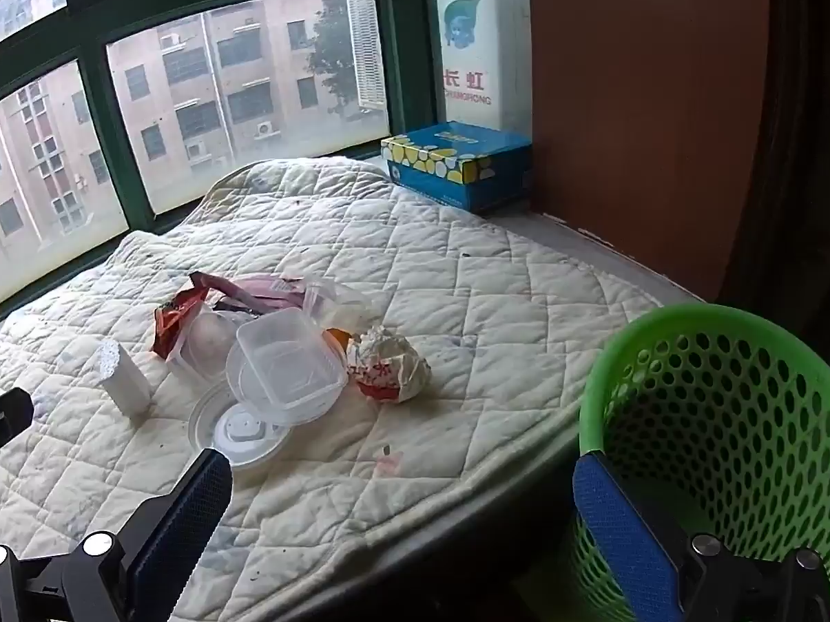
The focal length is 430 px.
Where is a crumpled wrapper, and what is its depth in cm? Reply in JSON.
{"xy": [388, 365], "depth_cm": 30.9}
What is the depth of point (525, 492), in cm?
28.0
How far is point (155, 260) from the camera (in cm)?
59.0
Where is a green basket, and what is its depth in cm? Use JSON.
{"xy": [737, 441], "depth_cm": 31.6}
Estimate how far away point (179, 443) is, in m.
0.321
